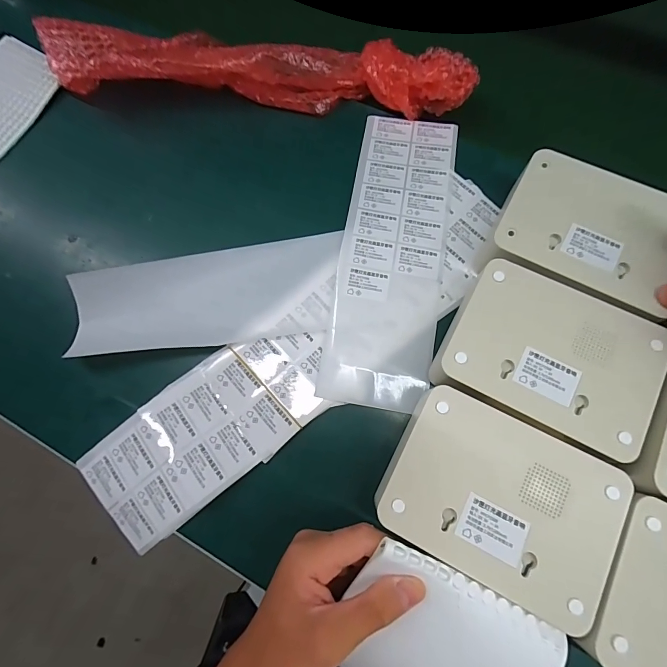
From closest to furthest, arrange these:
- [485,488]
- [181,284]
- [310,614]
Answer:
[310,614] < [485,488] < [181,284]

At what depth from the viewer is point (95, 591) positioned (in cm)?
93.6

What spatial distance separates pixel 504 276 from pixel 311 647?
0.887ft

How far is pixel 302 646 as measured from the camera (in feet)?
0.72

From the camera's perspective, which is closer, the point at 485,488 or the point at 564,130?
the point at 485,488

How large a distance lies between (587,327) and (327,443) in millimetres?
218

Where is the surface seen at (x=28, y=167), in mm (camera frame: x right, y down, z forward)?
(-328, -179, 410)

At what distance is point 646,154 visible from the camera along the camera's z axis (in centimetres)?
44.3

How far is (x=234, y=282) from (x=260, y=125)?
0.20 metres

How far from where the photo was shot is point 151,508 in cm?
30.9

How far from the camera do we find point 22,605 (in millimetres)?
951

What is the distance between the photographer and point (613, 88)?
0.45 m

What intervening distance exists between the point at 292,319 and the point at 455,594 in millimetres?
231

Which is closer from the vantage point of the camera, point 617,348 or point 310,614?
point 310,614

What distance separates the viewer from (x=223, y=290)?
1.138 feet

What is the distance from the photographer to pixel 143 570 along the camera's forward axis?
3.123ft

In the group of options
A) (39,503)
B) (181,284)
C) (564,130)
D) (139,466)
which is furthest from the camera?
(39,503)

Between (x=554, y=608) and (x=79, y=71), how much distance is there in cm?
58.4

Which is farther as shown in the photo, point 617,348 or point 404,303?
point 404,303

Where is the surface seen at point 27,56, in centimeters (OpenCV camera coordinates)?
(-36.9, -33.5, 45.7)

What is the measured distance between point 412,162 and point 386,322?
6.71 inches

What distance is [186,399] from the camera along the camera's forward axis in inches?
12.77

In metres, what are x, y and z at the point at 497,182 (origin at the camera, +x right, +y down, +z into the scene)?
(0.161, -0.149, 0.361)
